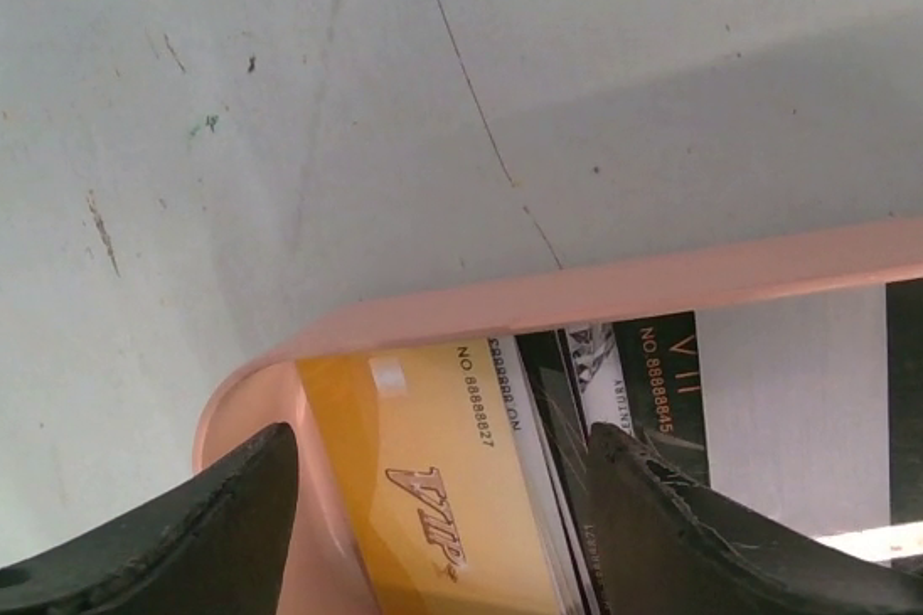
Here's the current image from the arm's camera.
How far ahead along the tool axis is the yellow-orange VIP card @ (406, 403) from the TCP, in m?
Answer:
0.019 m
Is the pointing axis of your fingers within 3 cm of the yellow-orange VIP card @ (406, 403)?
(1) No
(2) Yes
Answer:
2
